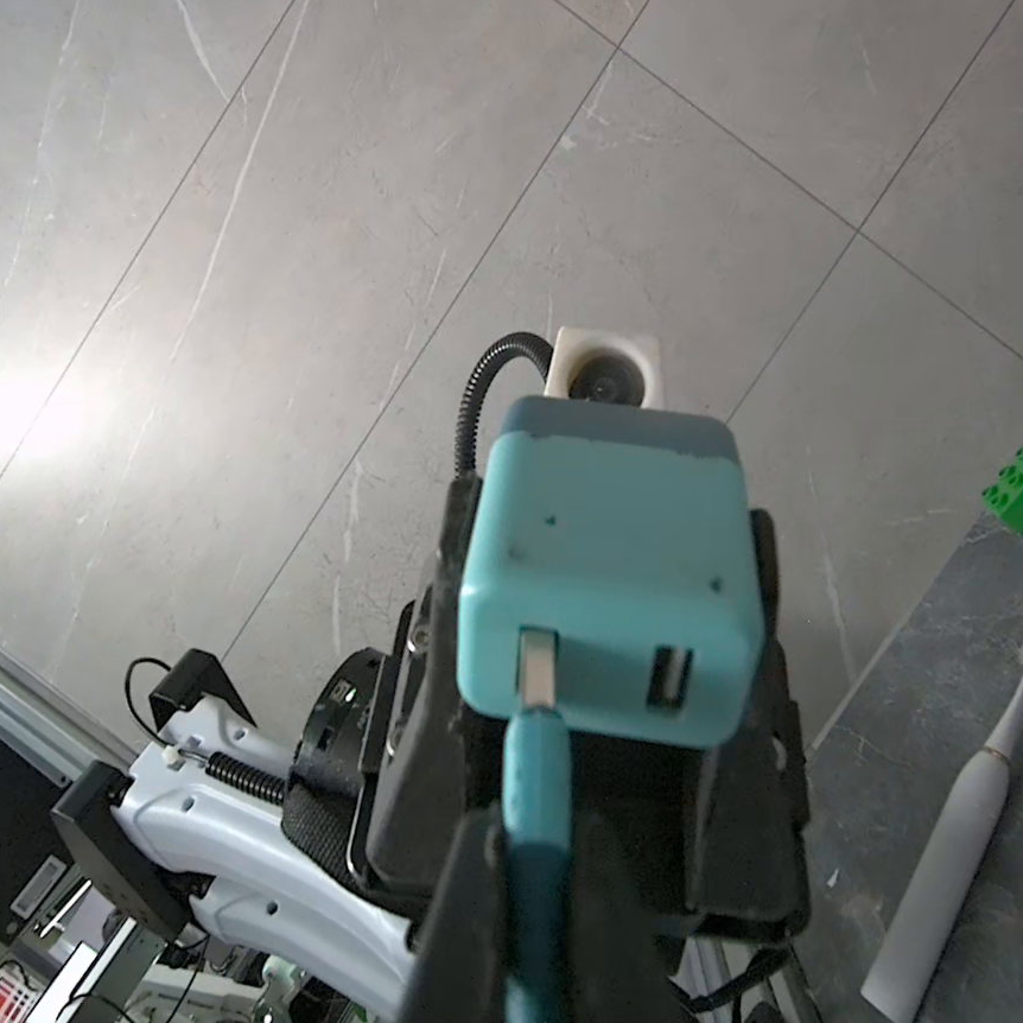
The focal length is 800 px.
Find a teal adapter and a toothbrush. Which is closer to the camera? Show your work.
Teal adapter: at (612, 518), depth ≈ 11.4 cm
Toothbrush: at (929, 908), depth ≈ 40.6 cm
Compare the depths: 11.4 < 40.6
Closer to the camera: teal adapter
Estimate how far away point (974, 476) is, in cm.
67.5
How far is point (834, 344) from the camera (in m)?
0.68
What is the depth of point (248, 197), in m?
0.69
